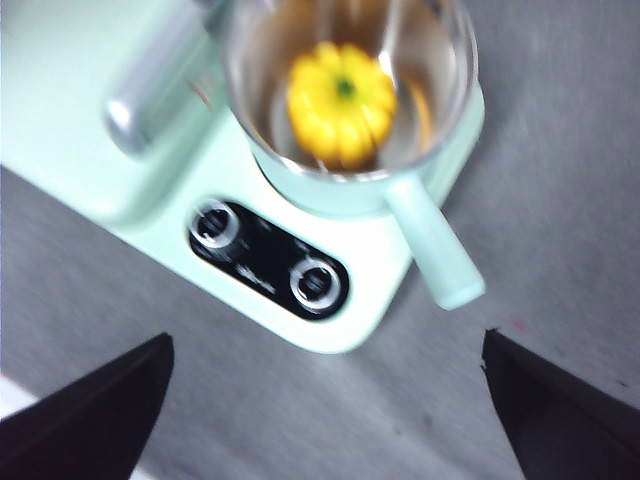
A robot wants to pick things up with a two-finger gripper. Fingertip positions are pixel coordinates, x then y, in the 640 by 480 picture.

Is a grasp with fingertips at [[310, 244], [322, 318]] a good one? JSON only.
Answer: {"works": false, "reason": "blocked"}

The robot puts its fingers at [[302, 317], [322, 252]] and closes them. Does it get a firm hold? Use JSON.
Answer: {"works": true}

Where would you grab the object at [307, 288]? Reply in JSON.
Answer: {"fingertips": [[271, 286], [361, 285]]}

